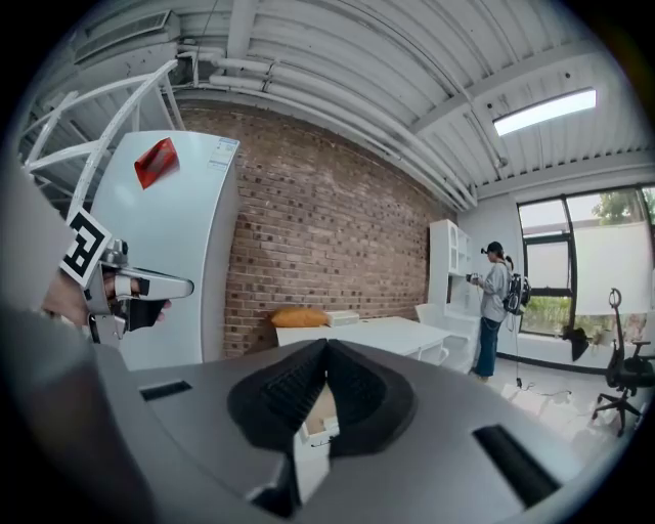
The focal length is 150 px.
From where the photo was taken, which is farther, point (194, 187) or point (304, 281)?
point (304, 281)

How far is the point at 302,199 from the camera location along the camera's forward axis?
1120 millimetres

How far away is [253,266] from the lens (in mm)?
957

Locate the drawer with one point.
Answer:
(316, 409)

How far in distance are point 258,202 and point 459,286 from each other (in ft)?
9.11

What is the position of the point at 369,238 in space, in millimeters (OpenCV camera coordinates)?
(362, -224, 1401)

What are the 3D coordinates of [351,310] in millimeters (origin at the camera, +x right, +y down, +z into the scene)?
(175, 413, 1287)

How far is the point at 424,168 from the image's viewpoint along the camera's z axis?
5.083ft

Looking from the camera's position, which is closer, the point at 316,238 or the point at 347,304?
the point at 316,238

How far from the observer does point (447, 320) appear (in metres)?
1.43

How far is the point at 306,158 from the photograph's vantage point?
1.14 meters

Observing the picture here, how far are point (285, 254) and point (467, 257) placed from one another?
8.454 ft

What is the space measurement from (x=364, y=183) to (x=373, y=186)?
10.8cm

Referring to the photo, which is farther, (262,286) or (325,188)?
(325,188)

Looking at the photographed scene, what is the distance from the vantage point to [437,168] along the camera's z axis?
1643 millimetres

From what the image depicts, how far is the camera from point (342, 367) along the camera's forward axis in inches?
3.50

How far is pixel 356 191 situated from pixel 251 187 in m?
0.91

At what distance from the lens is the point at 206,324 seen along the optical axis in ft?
1.34
